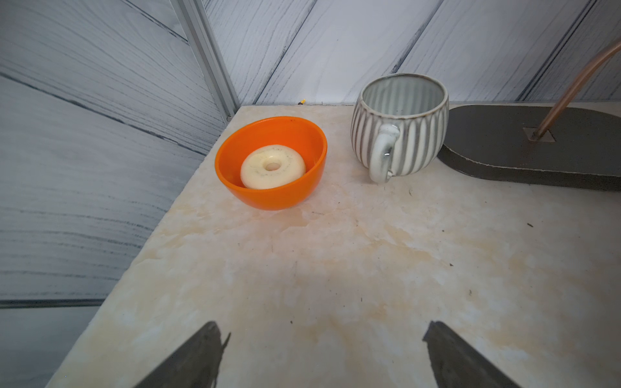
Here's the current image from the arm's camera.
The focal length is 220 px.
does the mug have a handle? yes, the mug has a handle.
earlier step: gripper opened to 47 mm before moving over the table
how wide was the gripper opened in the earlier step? 47 mm
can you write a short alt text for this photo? a bowl holding a pale ring-shaped item sits beside a ribbed mug on a marbled tabletop.
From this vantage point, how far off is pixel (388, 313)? 16.7 centimeters
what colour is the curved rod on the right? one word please copper
